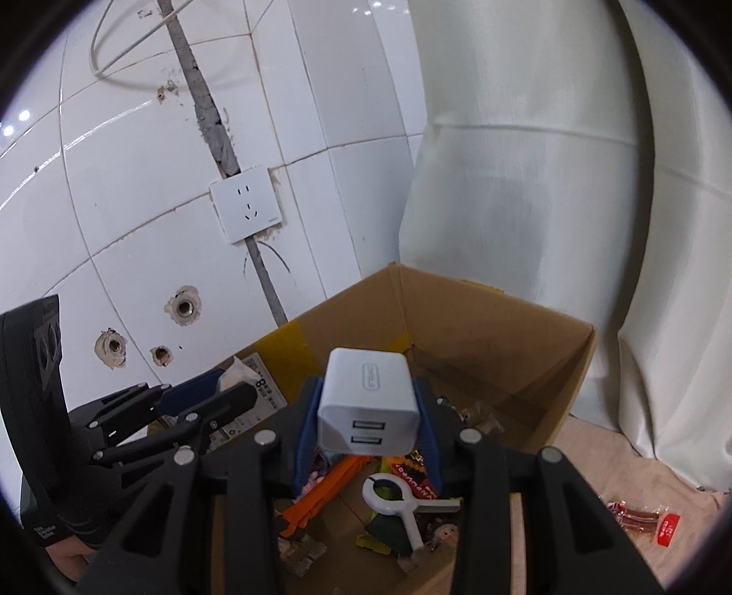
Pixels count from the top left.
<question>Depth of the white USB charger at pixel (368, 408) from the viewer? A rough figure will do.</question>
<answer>The depth is 10 centimetres.</answer>
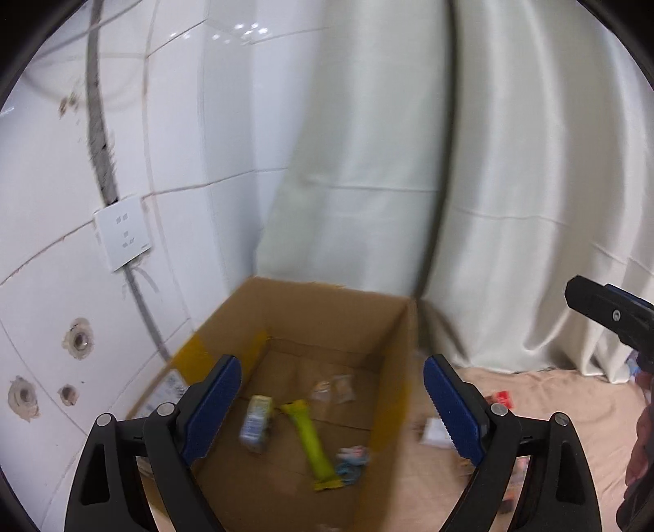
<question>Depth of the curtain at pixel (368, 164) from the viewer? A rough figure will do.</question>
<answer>The depth is 28 centimetres.</answer>
